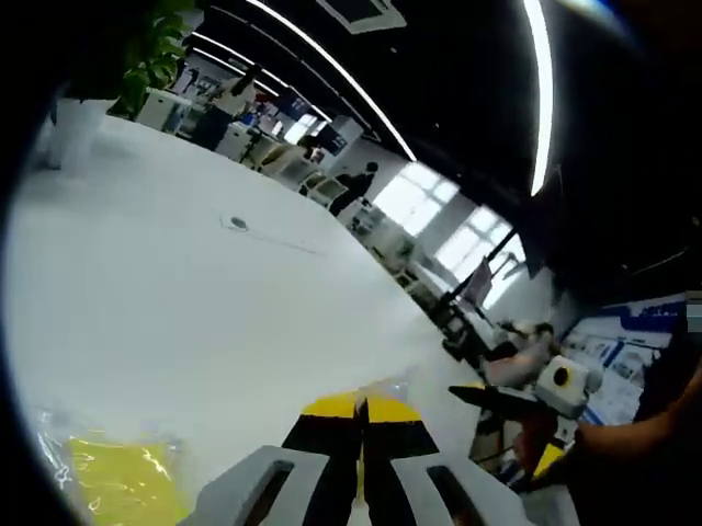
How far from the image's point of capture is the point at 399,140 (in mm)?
4038

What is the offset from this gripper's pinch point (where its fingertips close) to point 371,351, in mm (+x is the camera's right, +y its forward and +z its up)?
(18, 272, -68)

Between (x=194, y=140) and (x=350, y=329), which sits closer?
(x=350, y=329)

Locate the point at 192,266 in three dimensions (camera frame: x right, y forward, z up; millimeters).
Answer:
(-217, 239, 22)

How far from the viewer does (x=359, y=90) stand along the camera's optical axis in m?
2.917

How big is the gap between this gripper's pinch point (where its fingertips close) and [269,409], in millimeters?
123

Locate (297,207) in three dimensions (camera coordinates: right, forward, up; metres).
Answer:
(-0.240, 0.810, 0.283)

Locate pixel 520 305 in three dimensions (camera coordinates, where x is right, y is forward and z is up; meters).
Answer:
(2.814, 3.435, -0.381)

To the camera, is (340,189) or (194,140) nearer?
(194,140)

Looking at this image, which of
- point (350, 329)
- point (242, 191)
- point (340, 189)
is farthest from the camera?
point (340, 189)

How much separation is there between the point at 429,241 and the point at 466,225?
832 mm

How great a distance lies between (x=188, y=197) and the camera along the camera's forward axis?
0.328m

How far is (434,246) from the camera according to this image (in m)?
4.356

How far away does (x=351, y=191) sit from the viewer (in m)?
3.117

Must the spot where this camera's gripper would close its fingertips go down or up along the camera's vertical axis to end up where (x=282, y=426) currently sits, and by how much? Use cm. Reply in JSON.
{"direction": "down", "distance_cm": 8.2}

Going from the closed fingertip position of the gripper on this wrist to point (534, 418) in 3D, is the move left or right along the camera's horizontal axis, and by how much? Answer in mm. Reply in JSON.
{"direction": "right", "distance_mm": 232}

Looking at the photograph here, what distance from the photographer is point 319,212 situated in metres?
1.012

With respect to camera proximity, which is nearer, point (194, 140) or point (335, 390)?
point (335, 390)

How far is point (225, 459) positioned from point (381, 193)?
5392 mm

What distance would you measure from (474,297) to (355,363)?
0.857 meters

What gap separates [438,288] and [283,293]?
1876mm

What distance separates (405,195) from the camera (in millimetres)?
4755

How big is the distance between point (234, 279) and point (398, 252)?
4348 millimetres

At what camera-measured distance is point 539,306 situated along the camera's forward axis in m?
3.263

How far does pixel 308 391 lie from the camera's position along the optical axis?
235 millimetres

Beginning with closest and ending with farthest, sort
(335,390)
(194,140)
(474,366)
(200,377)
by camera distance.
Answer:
(200,377) → (335,390) → (474,366) → (194,140)

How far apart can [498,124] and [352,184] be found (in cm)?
215.5
